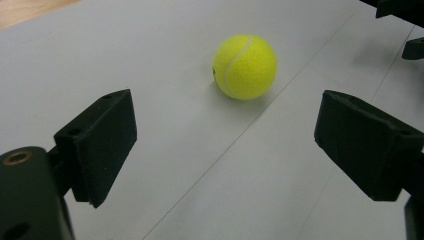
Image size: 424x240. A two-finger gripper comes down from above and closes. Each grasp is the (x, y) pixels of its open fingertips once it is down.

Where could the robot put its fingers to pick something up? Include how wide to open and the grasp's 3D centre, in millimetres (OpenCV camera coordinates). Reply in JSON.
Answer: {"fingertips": [[202, 70], [283, 74]], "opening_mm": 86, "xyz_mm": [33, -49, 223]}

